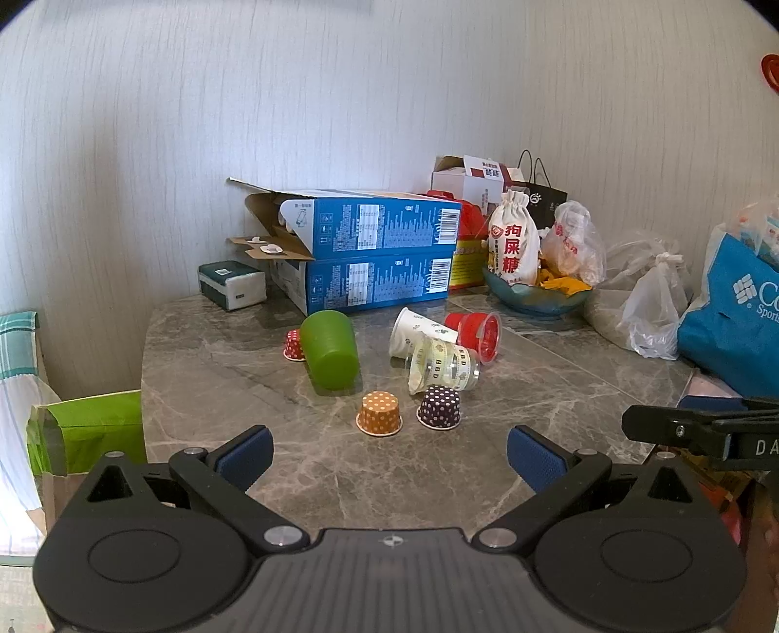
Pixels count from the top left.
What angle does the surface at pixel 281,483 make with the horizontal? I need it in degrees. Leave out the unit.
0
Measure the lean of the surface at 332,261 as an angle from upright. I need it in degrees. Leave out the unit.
7
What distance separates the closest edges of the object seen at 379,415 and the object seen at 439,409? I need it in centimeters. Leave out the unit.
2.5
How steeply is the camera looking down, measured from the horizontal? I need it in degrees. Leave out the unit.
23
